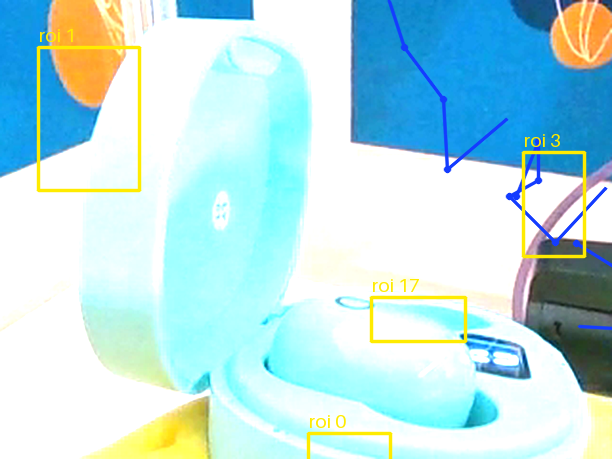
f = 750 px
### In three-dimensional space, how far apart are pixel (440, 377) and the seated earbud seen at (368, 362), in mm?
About 8 mm.

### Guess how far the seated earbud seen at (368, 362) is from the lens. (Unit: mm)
About 78 mm.

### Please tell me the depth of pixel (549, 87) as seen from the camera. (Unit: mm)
About 663 mm.

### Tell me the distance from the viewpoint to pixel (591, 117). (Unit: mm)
About 655 mm.

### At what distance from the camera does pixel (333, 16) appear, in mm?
About 739 mm.

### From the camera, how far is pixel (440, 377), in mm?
About 77 mm.

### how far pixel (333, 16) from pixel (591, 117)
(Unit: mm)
About 271 mm.

